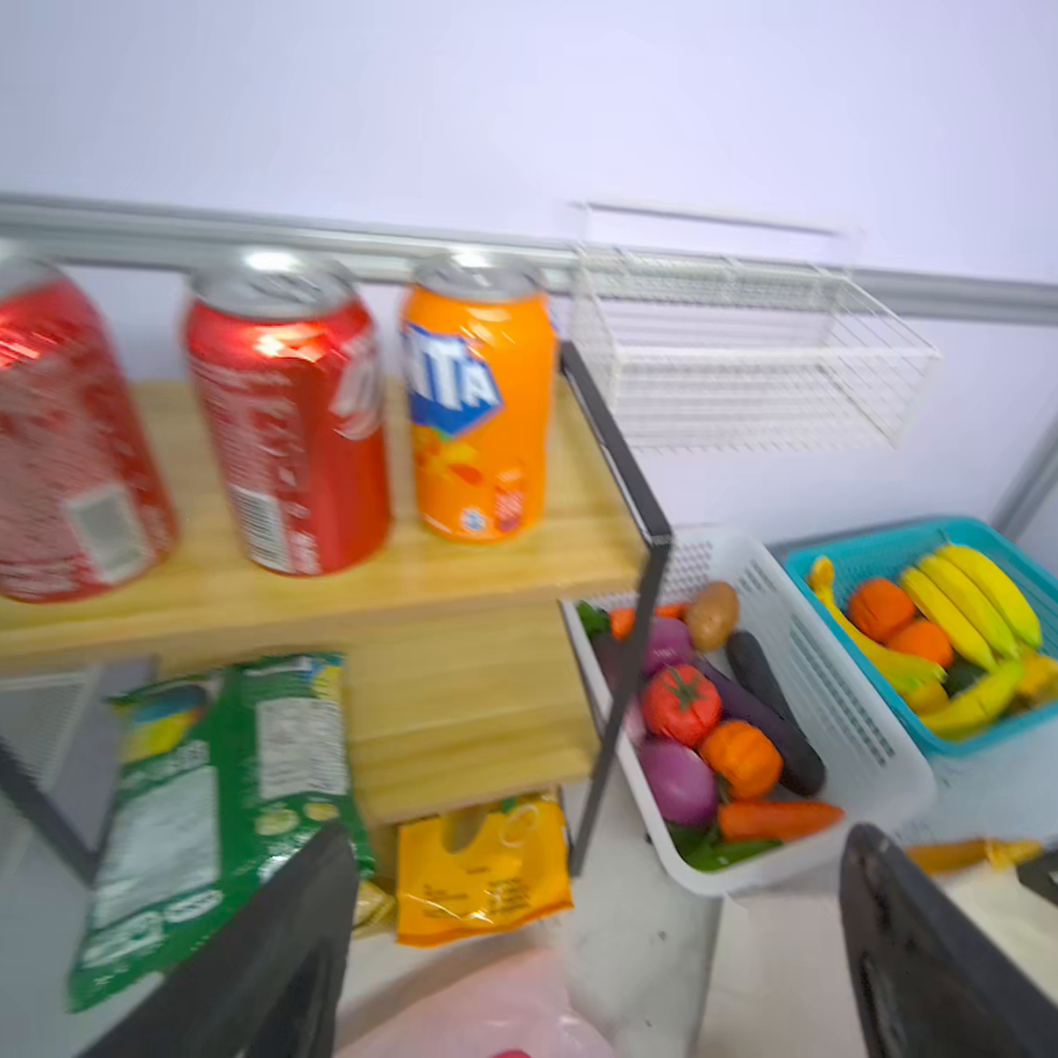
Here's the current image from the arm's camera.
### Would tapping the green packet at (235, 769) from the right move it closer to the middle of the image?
no

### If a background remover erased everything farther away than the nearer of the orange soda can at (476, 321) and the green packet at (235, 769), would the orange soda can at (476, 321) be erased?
no

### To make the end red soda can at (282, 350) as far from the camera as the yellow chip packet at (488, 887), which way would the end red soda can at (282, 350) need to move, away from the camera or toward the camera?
away from the camera

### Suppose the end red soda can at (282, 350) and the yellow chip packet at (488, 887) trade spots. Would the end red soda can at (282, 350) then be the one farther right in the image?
yes

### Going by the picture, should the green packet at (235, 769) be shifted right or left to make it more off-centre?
left

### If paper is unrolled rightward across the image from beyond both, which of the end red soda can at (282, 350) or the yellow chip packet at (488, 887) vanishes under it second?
the yellow chip packet

